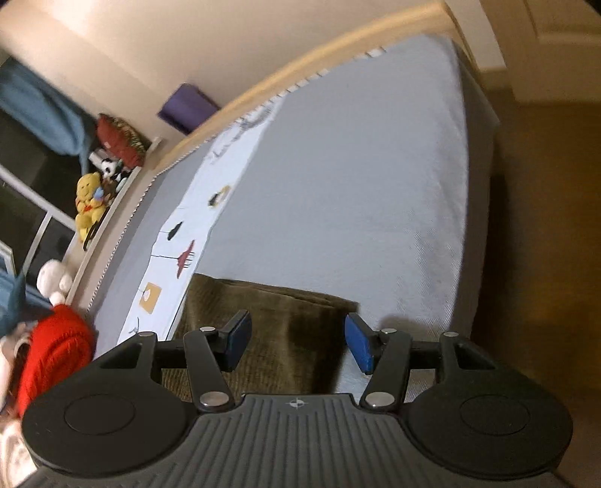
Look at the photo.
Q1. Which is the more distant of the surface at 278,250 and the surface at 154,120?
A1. the surface at 154,120

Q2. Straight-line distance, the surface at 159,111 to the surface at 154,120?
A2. 15.9 centimeters

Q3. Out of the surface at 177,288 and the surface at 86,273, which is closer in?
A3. the surface at 177,288

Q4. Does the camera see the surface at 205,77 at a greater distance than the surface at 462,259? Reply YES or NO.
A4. YES

